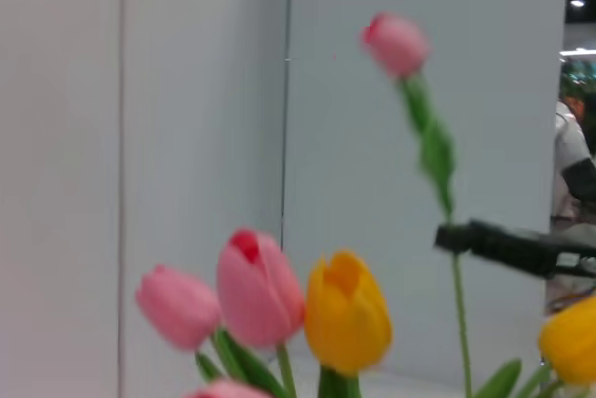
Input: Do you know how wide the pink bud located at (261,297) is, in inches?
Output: Something like 1.2 in.
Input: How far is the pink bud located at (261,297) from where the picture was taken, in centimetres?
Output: About 24.4 cm from the camera.
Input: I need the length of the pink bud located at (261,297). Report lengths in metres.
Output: I make the pink bud located at (261,297) about 0.047 m.
